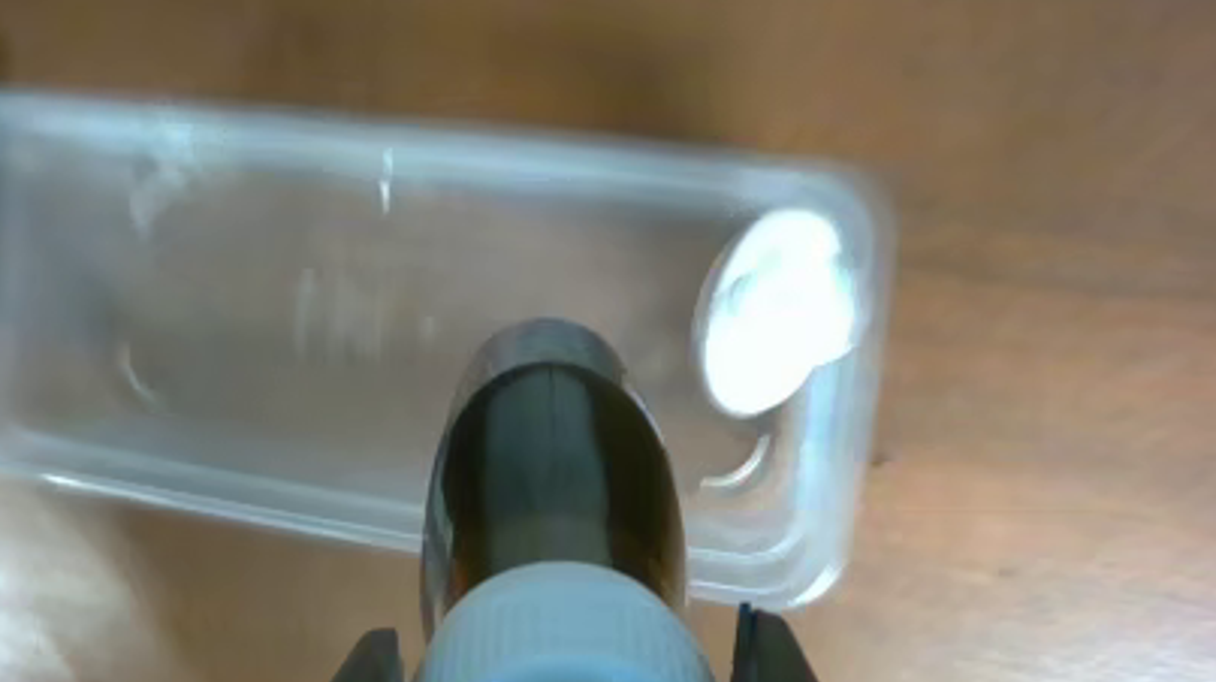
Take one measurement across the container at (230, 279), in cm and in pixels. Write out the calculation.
Real size ≈ 17.6 cm
Opposite edges: (370, 542), (422, 126)
Apparent size = √((422 − 370)² + (542 − 126)²) = 419 px
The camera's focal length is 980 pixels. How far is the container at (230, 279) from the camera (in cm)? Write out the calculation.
Depth = focal length × real size / apparent size = 980 × 17.6 / 419 = 41.2 cm
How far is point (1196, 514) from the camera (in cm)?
35.3
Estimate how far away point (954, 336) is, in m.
0.366
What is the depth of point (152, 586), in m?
0.437
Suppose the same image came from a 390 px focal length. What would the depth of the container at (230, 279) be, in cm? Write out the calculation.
Depth = focal length × real size / apparent size = 390 × 17.6 / 419 = 16.4 cm
